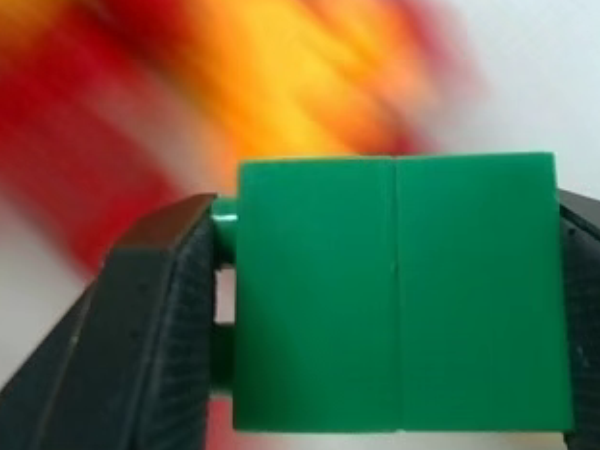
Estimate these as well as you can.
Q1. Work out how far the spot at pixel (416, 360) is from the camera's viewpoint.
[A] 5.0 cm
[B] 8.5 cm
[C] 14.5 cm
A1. B

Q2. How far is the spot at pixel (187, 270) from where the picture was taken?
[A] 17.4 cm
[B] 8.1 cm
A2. B

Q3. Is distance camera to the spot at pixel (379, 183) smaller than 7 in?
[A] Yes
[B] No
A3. A

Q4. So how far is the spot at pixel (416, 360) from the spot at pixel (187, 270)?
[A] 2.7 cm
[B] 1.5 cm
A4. A

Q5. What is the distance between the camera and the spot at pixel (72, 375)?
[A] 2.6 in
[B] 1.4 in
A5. A

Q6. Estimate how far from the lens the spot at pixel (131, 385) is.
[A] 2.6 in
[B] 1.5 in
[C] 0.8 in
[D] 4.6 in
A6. A

